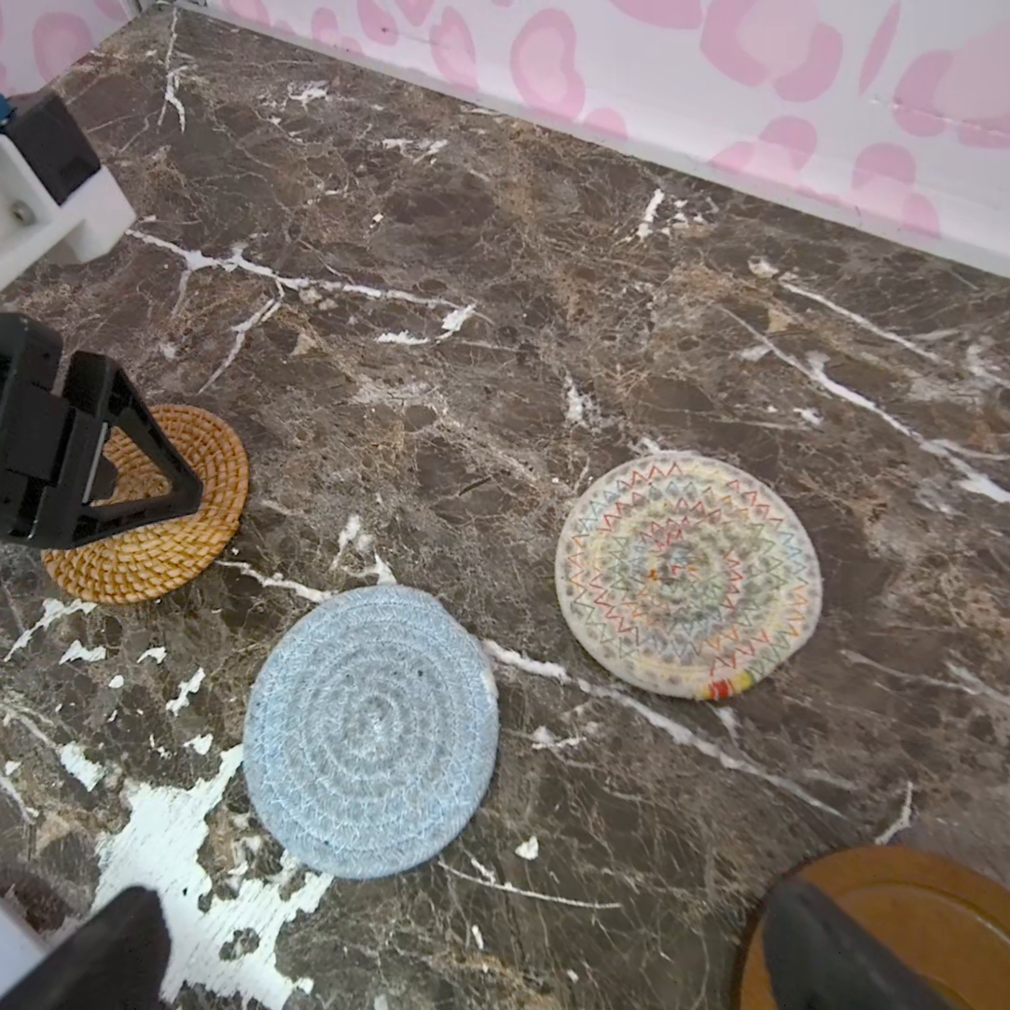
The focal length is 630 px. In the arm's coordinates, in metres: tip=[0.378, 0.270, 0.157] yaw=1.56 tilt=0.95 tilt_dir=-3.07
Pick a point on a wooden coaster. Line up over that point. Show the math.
Wooden coaster: pixel (961, 930)
Where the gripper would land: (503, 911)
Error right in the picture ≈ 0.146 m
Error up in the picture ≈ -0.006 m
Picture right, in the arm's axes = (cos(yaw), sin(yaw)) = (cos(1.56), sin(1.56)) = (0.011, 1.000)
Picture up, in the arm's axes = (-sin(yaw), cos(yaw)) = (-1.000, 0.011)
Move = error right · picture right + error up · picture up = 0.146 · (0.011, 1.000) + (-0.006) · (-1.000, 0.011) = (0.008, 0.146) m
New position = tip + move = (0.378, 0.270) + (0.008, 0.146) = (0.386, 0.416) m
Length of the move = √(0.008² + 0.146²) = 0.146 m
Lined up to begin with (within 0.02 m)? 0.146 ≥ 0.02, so no
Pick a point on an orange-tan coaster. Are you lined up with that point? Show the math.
Orange-tan coaster: pixel (145, 561)
Where the gripper would land: (503, 911)
Error right in the picture ≈ -0.160 m
Error up in the picture ≈ 0.136 m
Picture right, in the arm's axes = (cos(yaw), sin(yaw)) = (cos(1.56), sin(1.56)) = (0.011, 1.000)
Picture up, in the arm's axes = (-sin(yaw), cos(yaw)) = (-1.000, 0.011)
Move = error right · picture right + error up · picture up = -0.160 · (0.011, 1.000) + 0.136 · (-1.000, 0.011) = (-0.138, -0.159) m
New position = tip + move = (0.378, 0.270) + (-0.138, -0.159) = (0.240, 0.111) m
Length of the move = √((-0.138)² + (-0.159)²) = 0.211 m
Lined up (within 0.02 m)? 0.211 ≥ 0.02, so no
